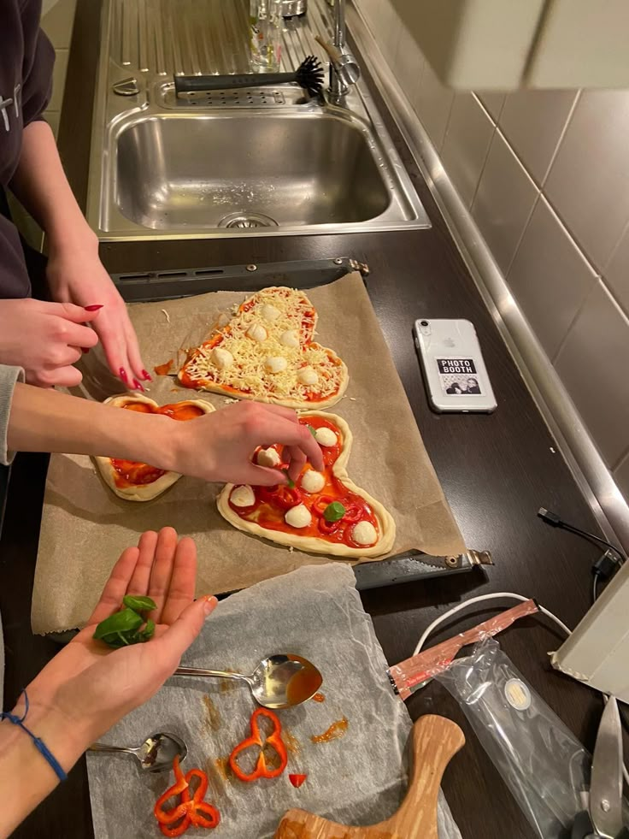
[request] How do the heart-shaped pizza dough at (x=313, y=501) and the baking tray compare, which is closer to the camera?
[reply] the heart-shaped pizza dough
[request] Determine the physical width of the brown parchment paper at (x=192, y=503). No need to be exact.
[reply] approximately 0.38m
[request] I'd like to know the distance between the heart-shaped pizza dough at (x=313, y=501) and the brown parchment paper at (x=192, y=503). No need to be exact.
[reply] approximately 0.12m
[request] Can the hand, opened 0.1m, get around the heart-shaped pizza dough at (x=313, y=501)? Yes or no?
[reply] no
[request] For the plastic-wrapped package and the brown parchment paper at (x=192, y=503), whose distance to the camera is larger?
[reply] the brown parchment paper
[request] need distance the baking tray at (x=293, y=280) to the plastic-wrapped package at (x=522, y=737)
No need to be exact.
[reply] approximately 0.55m
